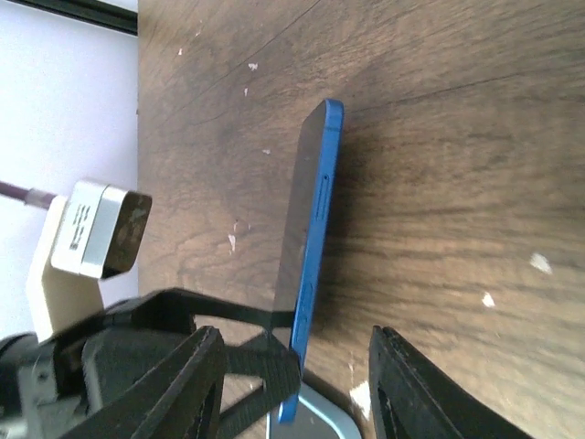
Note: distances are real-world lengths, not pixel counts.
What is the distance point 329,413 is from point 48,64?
0.655 meters

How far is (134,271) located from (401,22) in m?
0.609

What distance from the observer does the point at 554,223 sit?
0.372 ft

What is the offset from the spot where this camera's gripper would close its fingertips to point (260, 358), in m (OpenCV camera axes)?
(-0.014, 0.022, 0.048)

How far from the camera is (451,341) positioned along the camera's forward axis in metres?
0.142

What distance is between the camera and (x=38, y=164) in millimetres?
558

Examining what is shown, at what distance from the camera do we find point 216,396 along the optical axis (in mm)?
89

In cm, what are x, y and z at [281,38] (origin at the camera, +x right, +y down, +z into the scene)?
(-0.7, -12.2, 24.0)

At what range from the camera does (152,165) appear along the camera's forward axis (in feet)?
1.664

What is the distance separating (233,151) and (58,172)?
1.405 ft

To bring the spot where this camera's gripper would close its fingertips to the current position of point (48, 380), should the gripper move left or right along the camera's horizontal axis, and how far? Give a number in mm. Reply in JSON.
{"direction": "left", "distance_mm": 92}

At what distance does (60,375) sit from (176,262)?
0.292 metres

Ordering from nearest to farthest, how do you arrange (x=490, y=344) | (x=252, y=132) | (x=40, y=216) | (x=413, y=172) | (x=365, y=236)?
1. (x=490, y=344)
2. (x=413, y=172)
3. (x=365, y=236)
4. (x=252, y=132)
5. (x=40, y=216)

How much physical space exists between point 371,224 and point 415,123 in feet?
0.169

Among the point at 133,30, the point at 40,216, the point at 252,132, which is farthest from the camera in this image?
the point at 133,30

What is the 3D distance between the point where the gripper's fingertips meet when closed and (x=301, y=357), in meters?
0.061

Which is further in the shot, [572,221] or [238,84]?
[238,84]

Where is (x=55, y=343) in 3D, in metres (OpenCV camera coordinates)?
(-0.094, 0.049, 0.140)

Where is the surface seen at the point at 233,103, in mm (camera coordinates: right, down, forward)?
(-48, -97, 298)

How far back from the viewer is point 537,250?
0.117 metres

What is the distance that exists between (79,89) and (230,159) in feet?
1.463

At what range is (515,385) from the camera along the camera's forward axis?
0.123 meters

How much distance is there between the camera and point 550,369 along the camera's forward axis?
115mm

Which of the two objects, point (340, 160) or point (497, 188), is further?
point (340, 160)

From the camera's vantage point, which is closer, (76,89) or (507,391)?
(507,391)

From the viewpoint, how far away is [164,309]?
0.217m

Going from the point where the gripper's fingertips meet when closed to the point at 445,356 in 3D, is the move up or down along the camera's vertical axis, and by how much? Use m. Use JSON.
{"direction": "down", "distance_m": 0.021}
